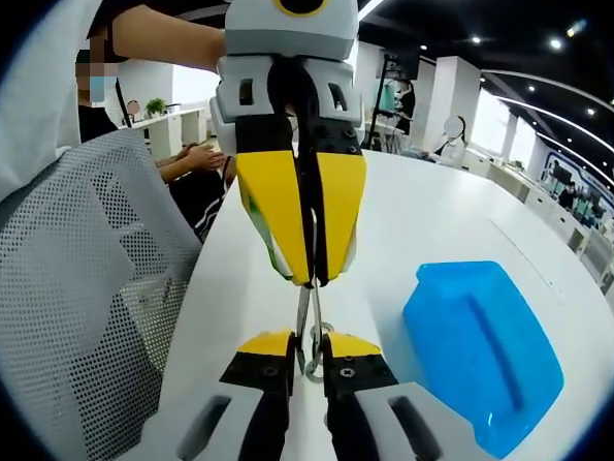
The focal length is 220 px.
Query: Guess how far pixel <261, 156> is from the lens. Report lengths in mm.
Result: 74 mm
Query: From the camera, how far is pixel <462, 252> in mm?
Result: 269 mm
Query: farther from camera: pixel <301, 399> or pixel <298, 267>?
Result: pixel <301, 399>
Query: How far from the camera would you say pixel <374, 66> is in mm?
Result: 3051 mm
Query: Estimate depth: pixel <280, 115>. Report lengths in mm.
Result: 84 mm
Query: I'd like the distance from the camera to pixel <424, 335>. Report lengths in mm.
Result: 139 mm
Query: How much is the distance from pixel <261, 156> to pixel <298, 267> in mm?
Result: 41 mm
